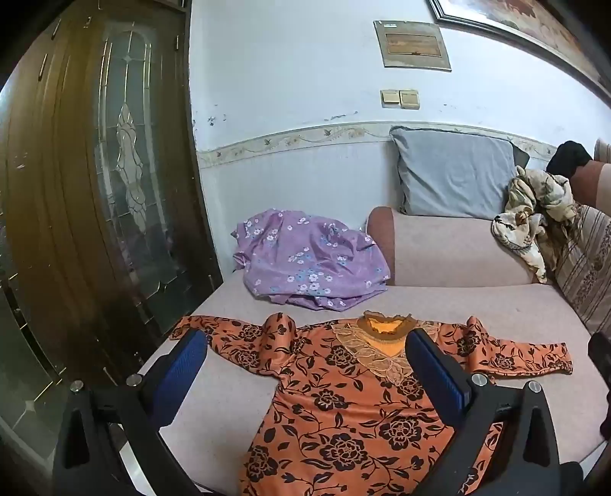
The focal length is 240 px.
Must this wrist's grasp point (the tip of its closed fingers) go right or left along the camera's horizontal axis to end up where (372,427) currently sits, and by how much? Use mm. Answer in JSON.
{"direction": "right", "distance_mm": 116}

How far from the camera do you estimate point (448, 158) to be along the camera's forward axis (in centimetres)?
72.4

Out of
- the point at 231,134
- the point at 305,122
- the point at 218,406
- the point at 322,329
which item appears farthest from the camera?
the point at 231,134

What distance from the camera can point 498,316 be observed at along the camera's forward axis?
0.496m

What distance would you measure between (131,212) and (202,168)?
493 mm

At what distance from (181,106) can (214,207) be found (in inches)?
24.05

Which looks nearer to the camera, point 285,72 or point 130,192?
point 130,192

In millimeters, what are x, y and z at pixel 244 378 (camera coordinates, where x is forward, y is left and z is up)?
(444, 126, -253)

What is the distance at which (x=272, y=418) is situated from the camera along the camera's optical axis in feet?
1.127

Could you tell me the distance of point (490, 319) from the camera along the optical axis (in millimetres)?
496

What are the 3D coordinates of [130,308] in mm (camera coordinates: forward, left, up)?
(749, 705, -198)

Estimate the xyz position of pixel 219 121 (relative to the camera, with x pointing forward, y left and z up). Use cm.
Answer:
(104.0, 45.5, 75.0)

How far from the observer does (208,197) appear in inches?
46.15

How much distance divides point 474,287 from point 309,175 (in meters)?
0.849

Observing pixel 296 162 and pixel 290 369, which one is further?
pixel 296 162

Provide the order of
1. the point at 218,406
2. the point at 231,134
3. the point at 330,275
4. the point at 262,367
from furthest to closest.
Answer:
1. the point at 231,134
2. the point at 330,275
3. the point at 262,367
4. the point at 218,406

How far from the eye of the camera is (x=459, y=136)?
683mm

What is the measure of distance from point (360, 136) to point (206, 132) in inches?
32.32

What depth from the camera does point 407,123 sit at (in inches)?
31.54

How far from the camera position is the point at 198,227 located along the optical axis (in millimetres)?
1153

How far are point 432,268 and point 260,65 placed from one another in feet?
3.980

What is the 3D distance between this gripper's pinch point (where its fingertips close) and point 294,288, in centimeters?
54.6

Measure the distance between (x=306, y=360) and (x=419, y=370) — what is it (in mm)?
423

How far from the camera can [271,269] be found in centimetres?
74.4

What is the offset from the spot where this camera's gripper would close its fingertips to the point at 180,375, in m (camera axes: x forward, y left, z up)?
(-0.052, 0.051, -0.013)

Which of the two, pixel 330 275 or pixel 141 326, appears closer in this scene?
pixel 330 275

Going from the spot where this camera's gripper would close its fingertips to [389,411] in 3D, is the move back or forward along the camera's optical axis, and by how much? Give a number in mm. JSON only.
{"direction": "forward", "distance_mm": 188}
